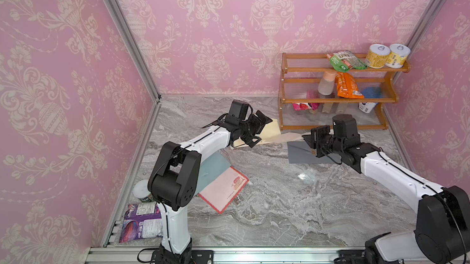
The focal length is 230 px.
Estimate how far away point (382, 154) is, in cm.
60.1
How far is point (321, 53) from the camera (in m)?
1.053
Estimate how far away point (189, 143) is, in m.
0.571
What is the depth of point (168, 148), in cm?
53.6
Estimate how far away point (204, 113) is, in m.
1.154
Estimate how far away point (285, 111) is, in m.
1.170
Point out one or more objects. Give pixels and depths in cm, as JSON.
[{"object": "orange snack bag", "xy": [347, 87], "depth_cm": 100.2}, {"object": "red bordered pink card", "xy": [230, 183], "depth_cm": 93.0}, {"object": "pink beige bottle", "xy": [326, 86], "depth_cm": 100.0}, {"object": "magenta pink item", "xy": [296, 106], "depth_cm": 110.6}, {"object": "green snack packet", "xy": [344, 60], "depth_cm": 89.2}]
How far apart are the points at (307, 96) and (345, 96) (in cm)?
16.2
